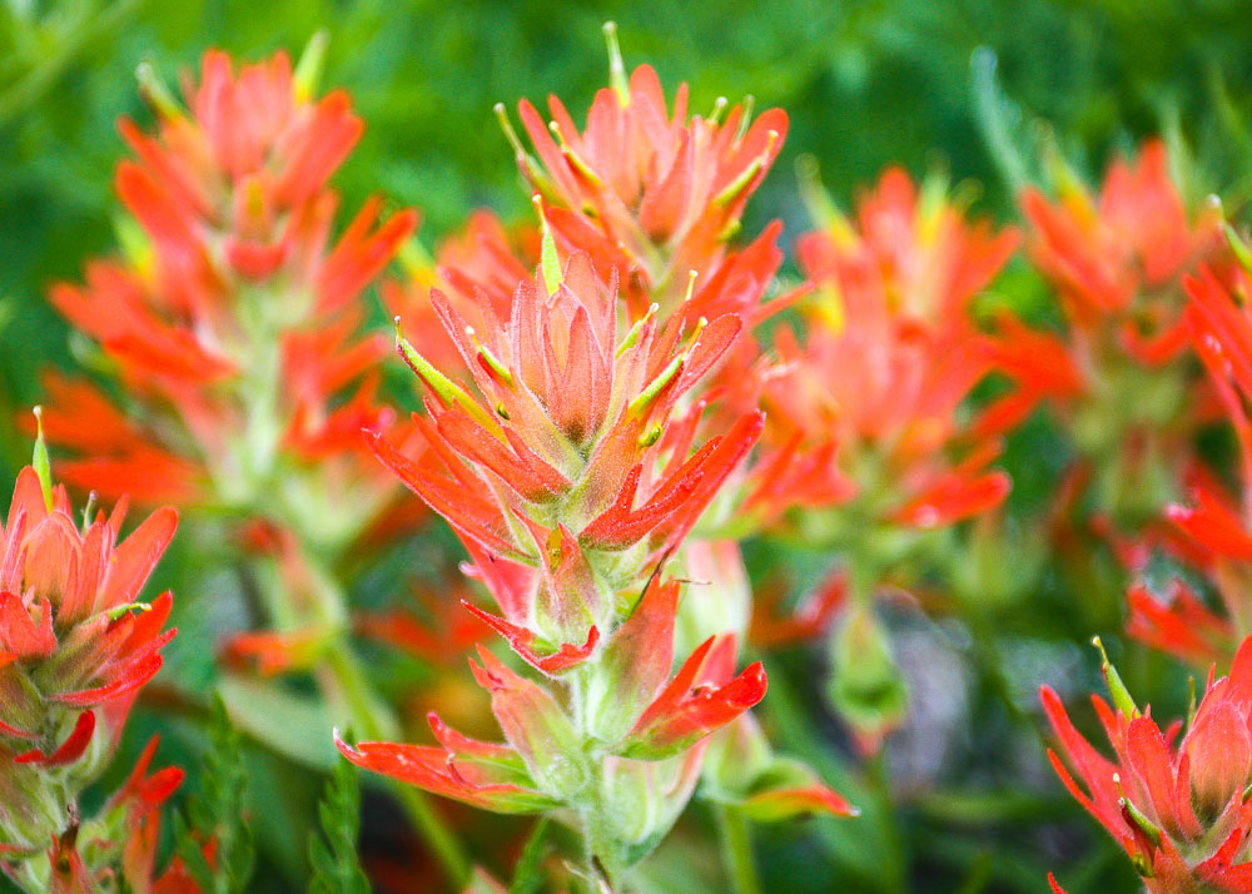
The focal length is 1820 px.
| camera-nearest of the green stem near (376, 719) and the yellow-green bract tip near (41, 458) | yellow-green bract tip |
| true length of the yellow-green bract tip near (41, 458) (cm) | 1.3 |
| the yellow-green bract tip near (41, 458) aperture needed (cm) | 0.2 |
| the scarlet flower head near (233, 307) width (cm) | 5.5 |
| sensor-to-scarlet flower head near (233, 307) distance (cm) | 29.9 |
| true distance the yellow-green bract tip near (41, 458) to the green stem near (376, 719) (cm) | 10.7 |
